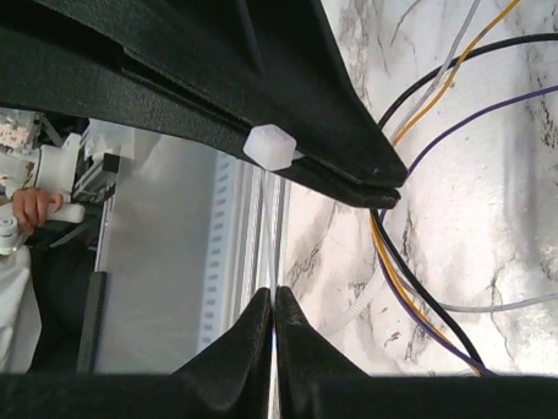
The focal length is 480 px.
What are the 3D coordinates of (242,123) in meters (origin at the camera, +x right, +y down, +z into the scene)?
(-0.007, -0.018, 0.101)

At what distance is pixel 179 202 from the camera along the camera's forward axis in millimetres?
508

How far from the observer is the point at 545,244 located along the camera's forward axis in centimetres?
17.5

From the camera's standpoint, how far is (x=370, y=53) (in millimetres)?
287

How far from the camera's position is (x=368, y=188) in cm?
9.8

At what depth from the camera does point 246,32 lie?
0.358ft

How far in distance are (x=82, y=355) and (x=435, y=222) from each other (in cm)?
62.5

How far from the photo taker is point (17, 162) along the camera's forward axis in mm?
931

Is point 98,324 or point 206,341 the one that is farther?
point 98,324

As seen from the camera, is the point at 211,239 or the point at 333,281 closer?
the point at 333,281

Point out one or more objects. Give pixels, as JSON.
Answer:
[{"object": "wires", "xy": [406, 300]}]

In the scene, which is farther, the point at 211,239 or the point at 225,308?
the point at 211,239

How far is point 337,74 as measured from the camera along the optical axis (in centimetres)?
11.5

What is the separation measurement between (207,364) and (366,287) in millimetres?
174

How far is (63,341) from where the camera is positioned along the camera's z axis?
3.004 feet

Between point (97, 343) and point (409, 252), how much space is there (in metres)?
0.58

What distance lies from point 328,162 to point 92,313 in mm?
677

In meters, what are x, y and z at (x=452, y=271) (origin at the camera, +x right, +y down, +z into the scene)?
(0.075, 0.027, 0.207)
